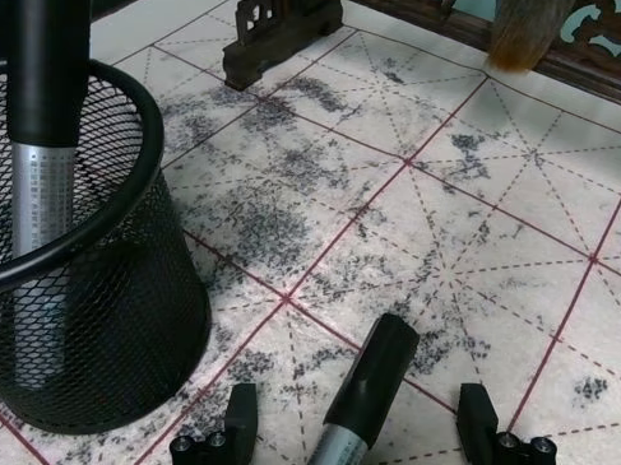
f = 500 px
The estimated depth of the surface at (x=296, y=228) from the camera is 23.5 cm.
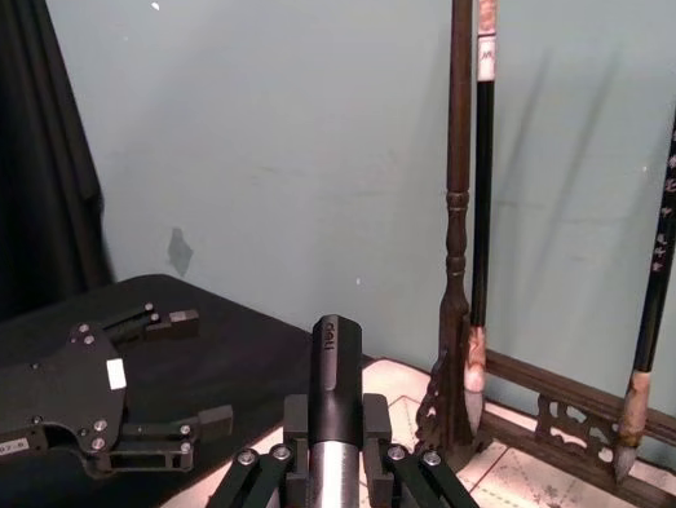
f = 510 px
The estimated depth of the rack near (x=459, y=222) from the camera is 30.0 cm.
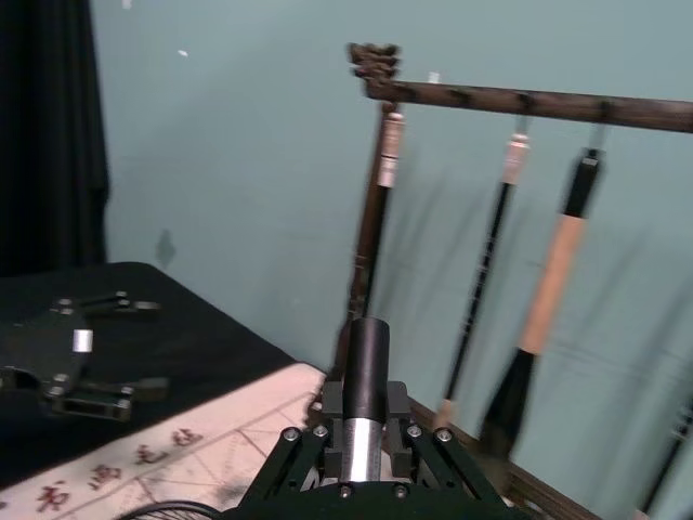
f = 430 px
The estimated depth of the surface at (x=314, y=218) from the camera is 52.5 cm.
